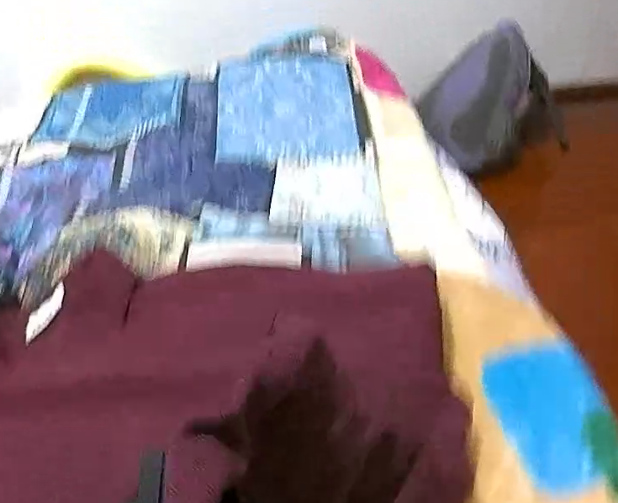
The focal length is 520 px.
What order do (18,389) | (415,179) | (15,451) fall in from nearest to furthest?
(15,451) → (18,389) → (415,179)

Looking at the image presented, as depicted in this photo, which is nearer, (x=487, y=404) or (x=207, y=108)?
(x=487, y=404)

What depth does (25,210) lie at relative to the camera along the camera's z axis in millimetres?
626

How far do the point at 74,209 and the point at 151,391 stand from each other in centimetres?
33.4

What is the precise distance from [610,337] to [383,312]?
935mm

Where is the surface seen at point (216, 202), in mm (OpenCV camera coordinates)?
(-102, -56, 578)

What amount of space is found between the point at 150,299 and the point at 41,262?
0.613 ft

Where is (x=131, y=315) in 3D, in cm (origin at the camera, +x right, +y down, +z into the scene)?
(-12.9, 4.6, 36.0)

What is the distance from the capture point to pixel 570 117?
5.505 feet

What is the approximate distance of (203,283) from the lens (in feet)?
1.175

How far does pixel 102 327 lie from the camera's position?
0.356 m

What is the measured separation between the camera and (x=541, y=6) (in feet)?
5.056

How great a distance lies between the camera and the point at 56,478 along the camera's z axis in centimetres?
24.4

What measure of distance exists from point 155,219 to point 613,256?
1.145m

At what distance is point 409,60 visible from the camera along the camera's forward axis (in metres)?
1.614

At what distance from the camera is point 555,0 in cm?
152.8

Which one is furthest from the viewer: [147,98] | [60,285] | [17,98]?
[17,98]

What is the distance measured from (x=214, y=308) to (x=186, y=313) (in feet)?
0.071

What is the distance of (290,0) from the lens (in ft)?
4.681

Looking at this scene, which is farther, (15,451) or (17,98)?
(17,98)

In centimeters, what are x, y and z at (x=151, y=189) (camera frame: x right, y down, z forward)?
(-19.5, -8.2, 63.4)

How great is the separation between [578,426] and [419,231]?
31.2 centimetres

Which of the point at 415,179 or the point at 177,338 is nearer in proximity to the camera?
the point at 177,338
